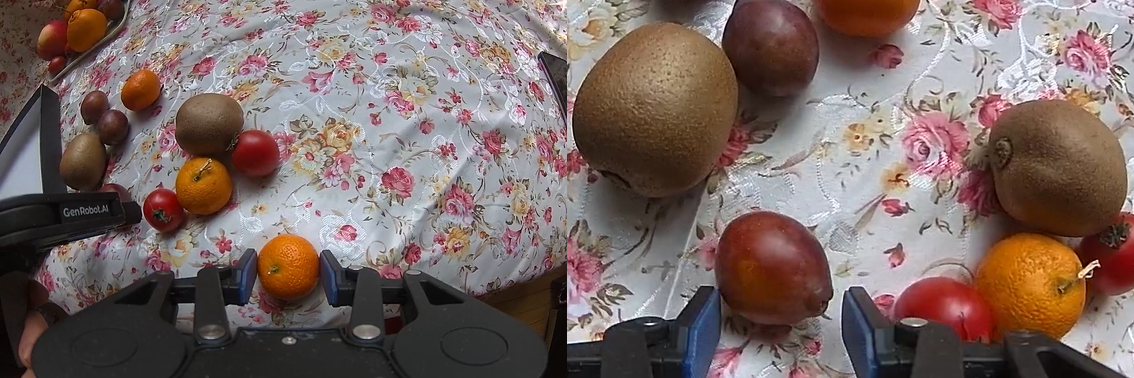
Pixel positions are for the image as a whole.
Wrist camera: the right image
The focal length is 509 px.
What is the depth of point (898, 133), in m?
0.19
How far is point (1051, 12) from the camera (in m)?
0.21
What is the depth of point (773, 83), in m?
0.17
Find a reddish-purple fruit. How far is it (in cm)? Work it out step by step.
Position in the image: (772, 267)
Opposite edges: (714, 268), (829, 268)
Size in the image = 829 - 714 = 115 px
Actual size ~ 3.5 cm
Distance from the camera = focal length * actual size / size in the image = 509 * 3.5 / 115 = 15.5 cm
